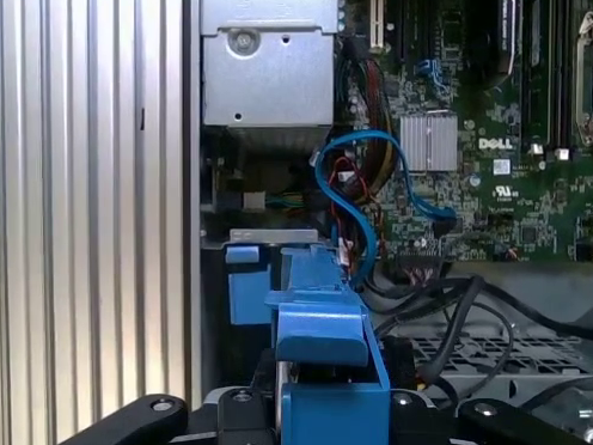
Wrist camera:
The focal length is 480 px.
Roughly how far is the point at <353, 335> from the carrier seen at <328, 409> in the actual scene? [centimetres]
1.7
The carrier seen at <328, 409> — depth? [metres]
0.106
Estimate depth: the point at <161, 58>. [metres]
0.378
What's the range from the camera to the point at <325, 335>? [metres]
0.110
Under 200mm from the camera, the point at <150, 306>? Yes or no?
No
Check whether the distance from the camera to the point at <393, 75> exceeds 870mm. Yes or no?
No
